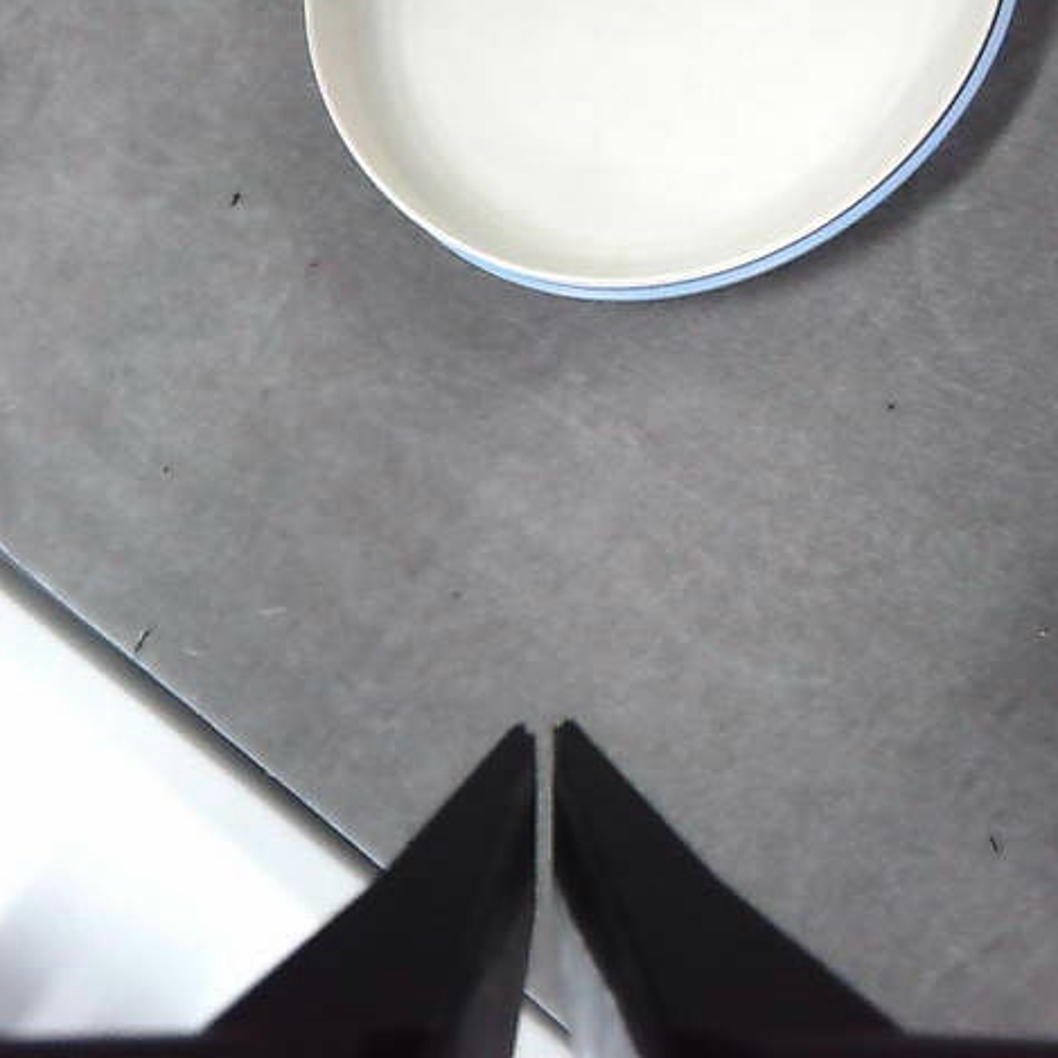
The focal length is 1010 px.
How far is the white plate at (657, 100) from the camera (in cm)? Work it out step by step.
True size ≈ 17.9 cm
Edges: (341, 138), (944, 138)
Size in pixels = 944 − 341 = 603 px
Distance = focal length × true size / size in pixels = 1010 × 17.9 / 603 = 30.0 cm
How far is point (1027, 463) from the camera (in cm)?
27.1
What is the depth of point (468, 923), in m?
0.078
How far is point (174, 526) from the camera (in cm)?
35.2
